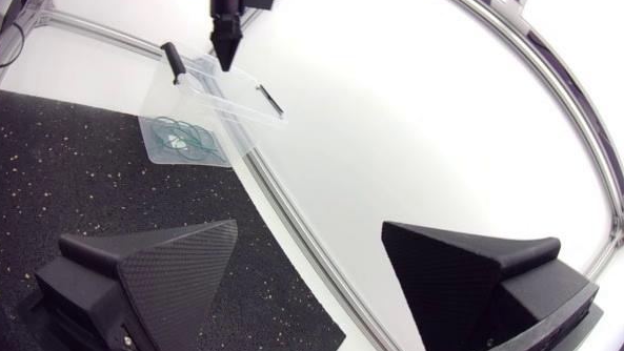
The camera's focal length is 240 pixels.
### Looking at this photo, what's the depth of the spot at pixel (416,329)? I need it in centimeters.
Close to 47.9 cm.

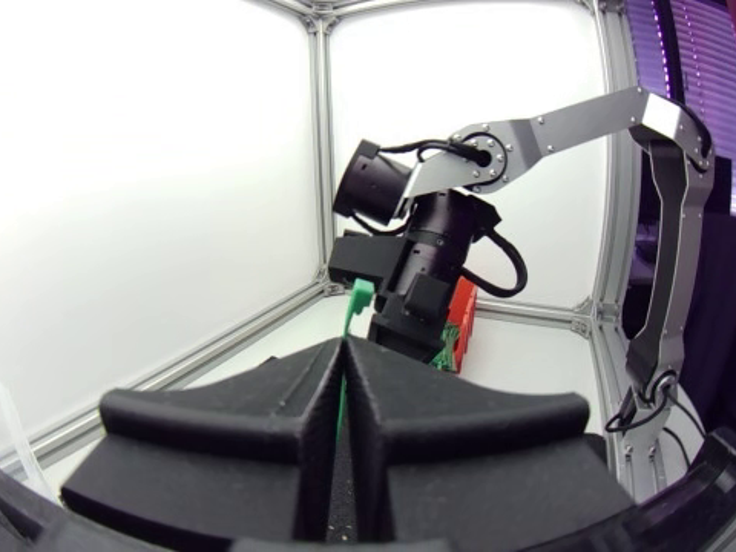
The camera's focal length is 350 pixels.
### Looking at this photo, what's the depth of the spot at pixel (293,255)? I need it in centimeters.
Close to 84.9 cm.

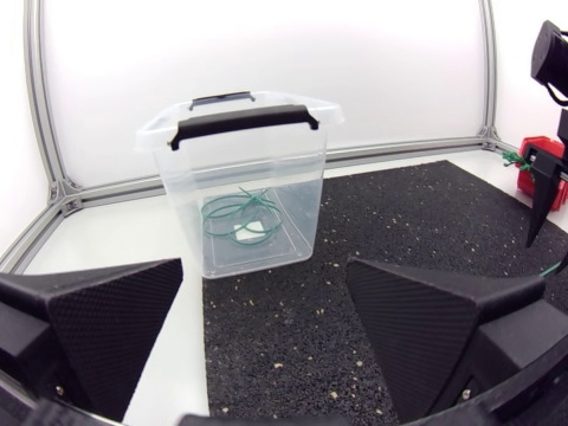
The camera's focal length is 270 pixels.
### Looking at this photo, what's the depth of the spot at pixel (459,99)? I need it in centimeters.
Close to 68.4 cm.

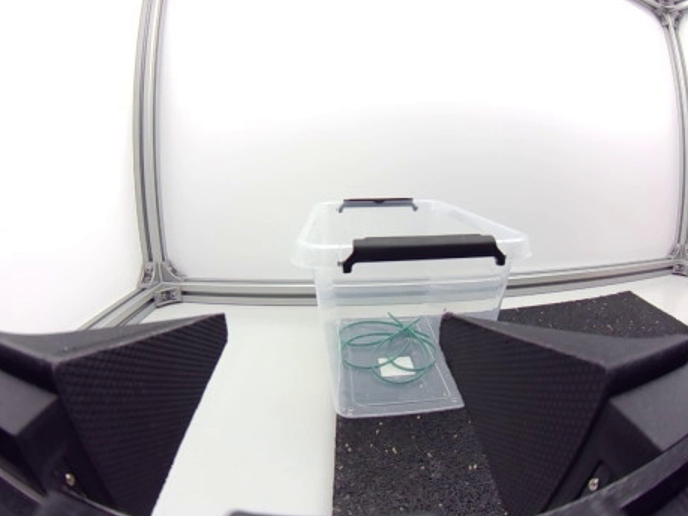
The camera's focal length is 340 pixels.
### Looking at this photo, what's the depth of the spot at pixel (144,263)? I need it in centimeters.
Close to 59.1 cm.

